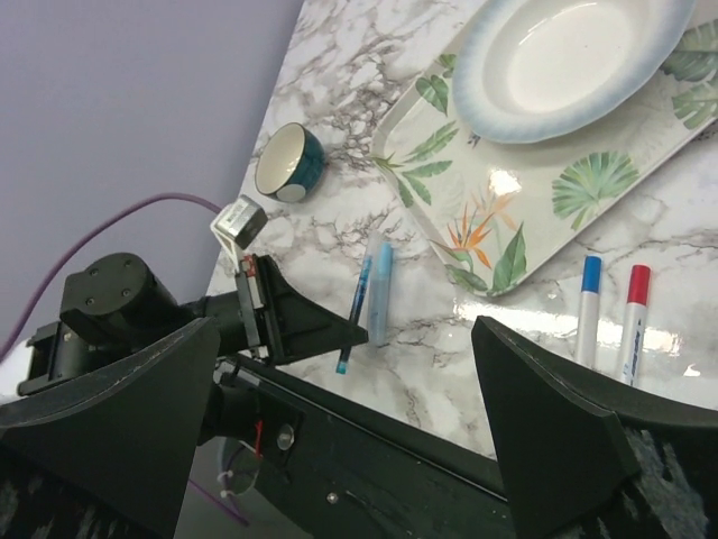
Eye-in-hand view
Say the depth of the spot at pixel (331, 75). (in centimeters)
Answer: 73.2
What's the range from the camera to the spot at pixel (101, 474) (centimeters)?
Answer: 8.3
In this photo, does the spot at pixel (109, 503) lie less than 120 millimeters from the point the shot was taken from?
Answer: Yep.
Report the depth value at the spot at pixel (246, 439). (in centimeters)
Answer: 57.5
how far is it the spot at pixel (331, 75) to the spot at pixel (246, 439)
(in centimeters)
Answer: 57.7
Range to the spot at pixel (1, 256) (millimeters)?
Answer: 623
